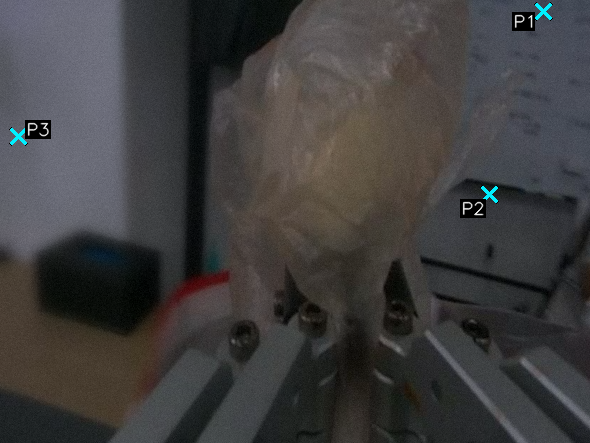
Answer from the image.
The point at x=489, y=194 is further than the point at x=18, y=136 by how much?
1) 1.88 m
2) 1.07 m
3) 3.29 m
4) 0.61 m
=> 1
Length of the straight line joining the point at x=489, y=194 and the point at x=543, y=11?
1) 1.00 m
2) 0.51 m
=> 1
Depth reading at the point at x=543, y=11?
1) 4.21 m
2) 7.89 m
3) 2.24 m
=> 3
